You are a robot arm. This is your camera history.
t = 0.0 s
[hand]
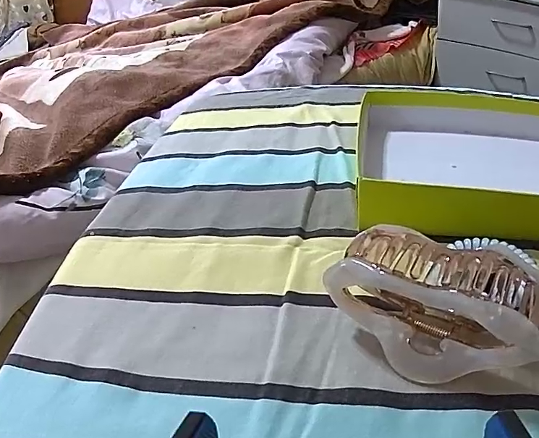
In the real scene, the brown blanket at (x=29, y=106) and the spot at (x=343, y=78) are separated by 26.4 inches, point to point.
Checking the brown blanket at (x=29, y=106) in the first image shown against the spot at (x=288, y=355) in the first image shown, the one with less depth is the spot at (x=288, y=355) in the first image shown.
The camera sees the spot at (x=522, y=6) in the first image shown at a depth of 33.1 inches.
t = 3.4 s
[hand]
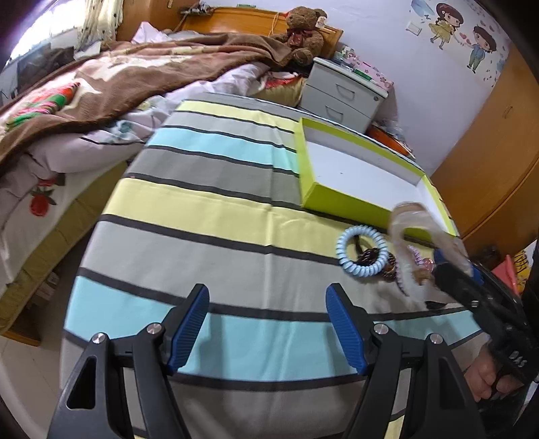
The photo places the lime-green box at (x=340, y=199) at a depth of 7.3 inches.
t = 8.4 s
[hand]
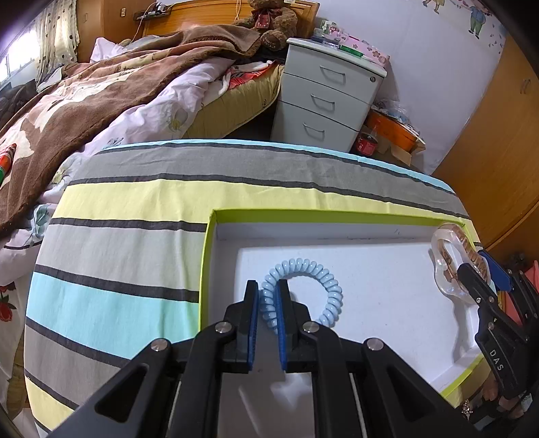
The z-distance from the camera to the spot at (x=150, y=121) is 13.2 inches.
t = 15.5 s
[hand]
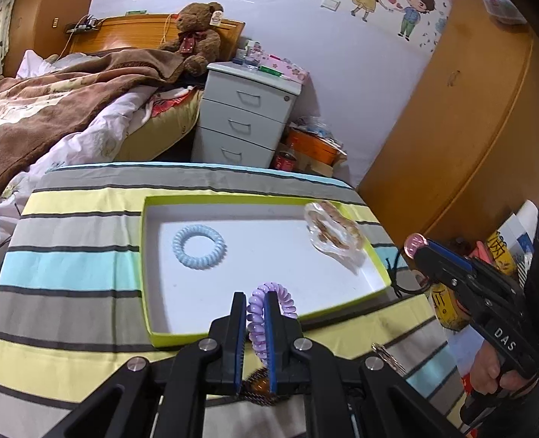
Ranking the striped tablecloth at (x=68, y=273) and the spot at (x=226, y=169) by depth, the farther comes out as the spot at (x=226, y=169).
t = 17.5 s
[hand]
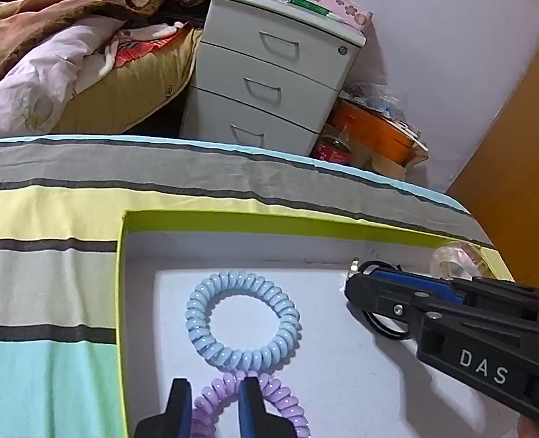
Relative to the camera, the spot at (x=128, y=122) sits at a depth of 29.0 inches.
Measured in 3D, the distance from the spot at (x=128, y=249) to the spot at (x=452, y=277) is 8.0 inches.
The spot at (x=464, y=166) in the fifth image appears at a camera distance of 50.7 inches.
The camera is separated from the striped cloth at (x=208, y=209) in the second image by 6.8 inches.
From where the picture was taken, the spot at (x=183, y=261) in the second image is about 5.6 inches away.
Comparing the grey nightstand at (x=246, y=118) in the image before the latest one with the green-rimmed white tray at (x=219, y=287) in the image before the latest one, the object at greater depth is the grey nightstand.
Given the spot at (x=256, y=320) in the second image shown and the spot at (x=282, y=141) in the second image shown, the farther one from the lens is the spot at (x=282, y=141) in the second image shown.
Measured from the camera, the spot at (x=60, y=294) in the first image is 9.4 inches away.
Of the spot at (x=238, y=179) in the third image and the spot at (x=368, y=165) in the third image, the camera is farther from the spot at (x=368, y=165) in the third image.
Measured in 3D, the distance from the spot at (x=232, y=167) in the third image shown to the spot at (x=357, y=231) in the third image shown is 4.9 inches.
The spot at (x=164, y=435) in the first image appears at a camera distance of 6.2 inches.
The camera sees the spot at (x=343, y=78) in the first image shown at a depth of 35.3 inches.
